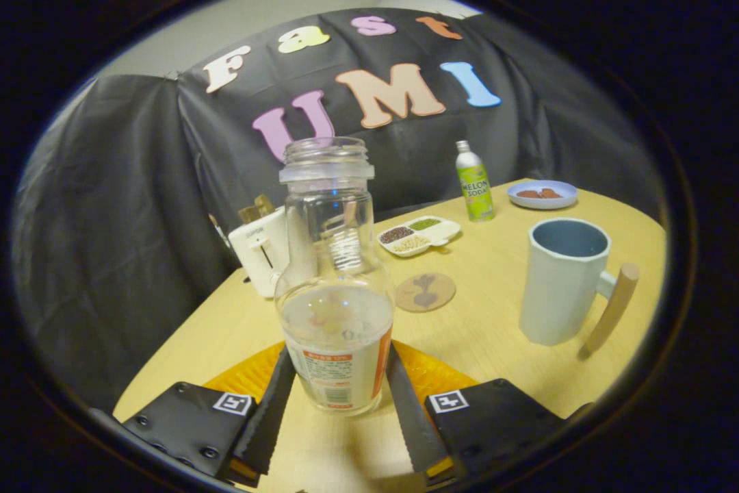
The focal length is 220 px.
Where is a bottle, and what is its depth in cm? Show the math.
Location: (334, 288)
Opposite edges: (280, 276), (389, 276)
Span in pixels = 389 - 280 = 109 px
Physical span ~ 5.1 cm
Distance from the camera = focal length * physical span / span in pixels = 220 * 5.1 / 109 = 10.3 cm
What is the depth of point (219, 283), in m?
0.685
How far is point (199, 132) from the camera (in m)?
0.638
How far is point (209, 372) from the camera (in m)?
0.239
